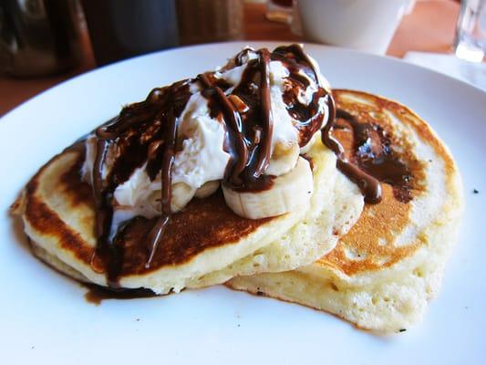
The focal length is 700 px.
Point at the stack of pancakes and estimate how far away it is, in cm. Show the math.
Location: (283, 247)
Edge pixels: (31, 240), (458, 222)
Size in pixels = √((458 - 31)² + (240 - 222)²) = 427 px
True size ≈ 15.3 cm
Depth = focal length × true size / size in pixels = 700 × 15.3 / 427 = 25.1 cm
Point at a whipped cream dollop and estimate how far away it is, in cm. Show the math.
Location: (207, 132)
Edge pixels: (90, 183), (324, 79)
Size in pixels = √((324 - 90)² + (183 - 79)²) = 256 px
True size ≈ 9.3 cm
Depth = focal length × true size / size in pixels = 700 × 9.3 / 256 = 25.4 cm
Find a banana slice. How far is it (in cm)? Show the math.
Location: (274, 196)
Edge pixels: (232, 209), (312, 182)
Size in pixels = √((312 - 232)² + (209 - 182)²) = 84 px
True size ≈ 3.0 cm
Depth = focal length × true size / size in pixels = 700 × 3.0 / 84 = 25.0 cm
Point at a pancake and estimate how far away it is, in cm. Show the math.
Location: (184, 236)
Edge pixels: (25, 228), (343, 231)
Size in pixels = √((343 - 25)² + (231 - 228)²) = 318 px
True size ≈ 11.4 cm
Depth = focal length × true size / size in pixels = 700 × 11.4 / 318 = 25.1 cm
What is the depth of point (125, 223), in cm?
25.9
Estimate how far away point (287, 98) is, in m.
0.259
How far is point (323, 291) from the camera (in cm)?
24.4
